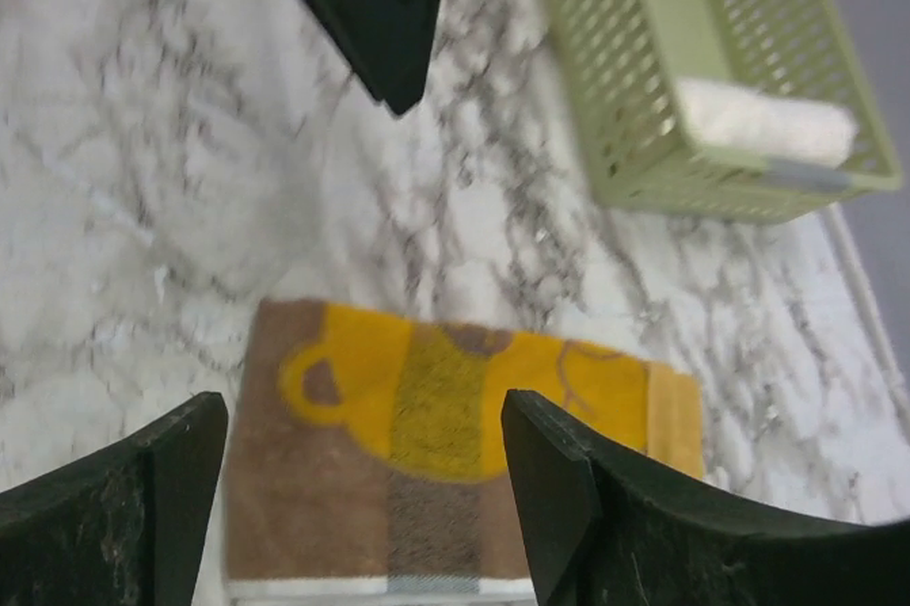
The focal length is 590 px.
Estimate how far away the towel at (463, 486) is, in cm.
27.2
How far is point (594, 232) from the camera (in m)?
0.385
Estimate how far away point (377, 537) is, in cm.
25.3
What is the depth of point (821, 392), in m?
0.424
